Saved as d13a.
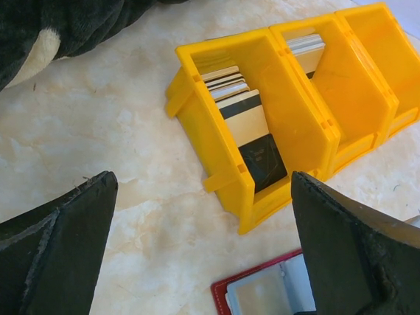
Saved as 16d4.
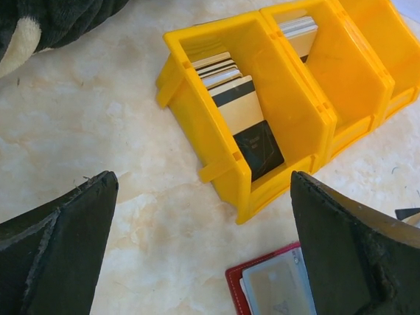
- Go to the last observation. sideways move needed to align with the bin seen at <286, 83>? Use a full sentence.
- The sideways correction needed to align the end effector with the bin seen at <286, 83> is 3.4 inches to the right.
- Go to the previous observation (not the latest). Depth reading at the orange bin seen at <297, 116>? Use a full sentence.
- The distance between the lens and the orange bin seen at <297, 116> is 13.3 inches.
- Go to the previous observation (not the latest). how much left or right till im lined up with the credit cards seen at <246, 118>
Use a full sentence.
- To be in line with the credit cards seen at <246, 118>, the fingertips should slide 1.9 inches to the right.
